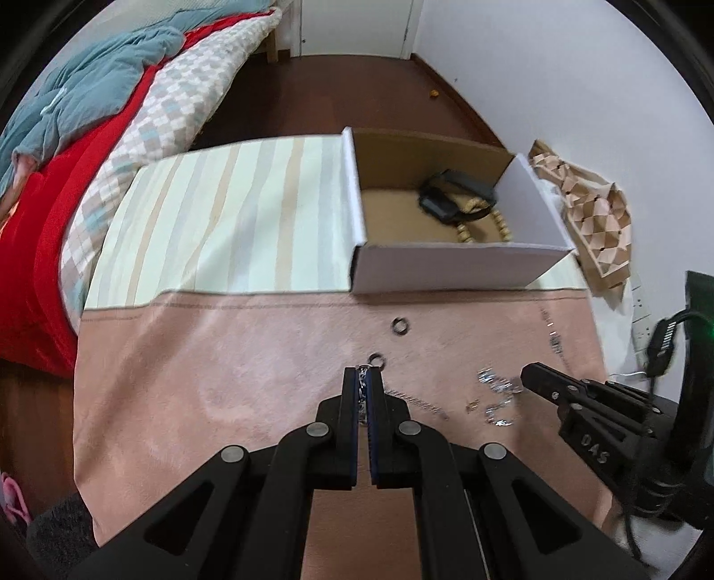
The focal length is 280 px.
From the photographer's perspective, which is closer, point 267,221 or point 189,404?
point 189,404

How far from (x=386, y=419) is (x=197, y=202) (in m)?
0.277

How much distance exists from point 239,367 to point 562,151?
1112 millimetres

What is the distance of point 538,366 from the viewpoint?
0.165 metres

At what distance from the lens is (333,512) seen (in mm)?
151

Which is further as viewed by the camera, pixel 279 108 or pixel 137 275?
pixel 279 108

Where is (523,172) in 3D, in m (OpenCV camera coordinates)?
(0.163, -0.129, 0.213)

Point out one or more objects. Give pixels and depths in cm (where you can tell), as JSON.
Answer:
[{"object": "black watch", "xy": [446, 203], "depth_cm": 25.1}, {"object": "silver chain", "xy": [364, 393]}]

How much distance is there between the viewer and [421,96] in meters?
1.215

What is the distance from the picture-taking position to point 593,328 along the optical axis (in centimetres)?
23.2

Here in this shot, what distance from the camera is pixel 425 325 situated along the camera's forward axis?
0.212m

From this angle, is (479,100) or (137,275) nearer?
(137,275)

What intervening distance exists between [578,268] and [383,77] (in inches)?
67.77

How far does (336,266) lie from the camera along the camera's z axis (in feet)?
0.732

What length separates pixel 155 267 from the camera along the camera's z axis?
20.5cm

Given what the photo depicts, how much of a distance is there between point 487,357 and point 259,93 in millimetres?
1625

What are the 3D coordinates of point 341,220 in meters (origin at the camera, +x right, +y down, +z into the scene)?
(-0.016, -0.075, 0.241)

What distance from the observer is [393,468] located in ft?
0.199
